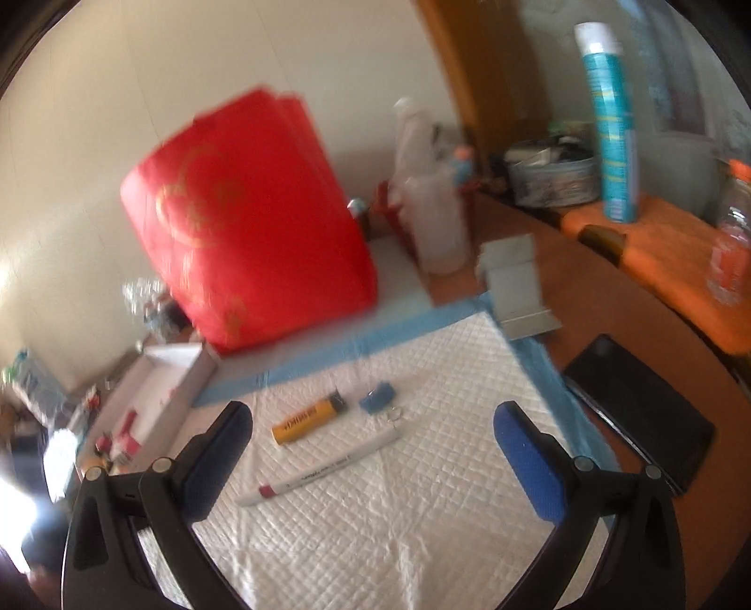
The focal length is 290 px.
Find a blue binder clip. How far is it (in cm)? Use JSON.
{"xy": [377, 397], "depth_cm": 25.0}
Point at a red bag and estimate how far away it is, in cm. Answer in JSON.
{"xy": [248, 221], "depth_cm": 26.4}
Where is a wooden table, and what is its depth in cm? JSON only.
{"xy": [600, 300], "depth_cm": 24.5}
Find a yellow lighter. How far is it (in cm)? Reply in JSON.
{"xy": [307, 419], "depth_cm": 25.1}
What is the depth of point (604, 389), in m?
0.171
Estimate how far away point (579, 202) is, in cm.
40.5
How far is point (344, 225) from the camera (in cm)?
32.2
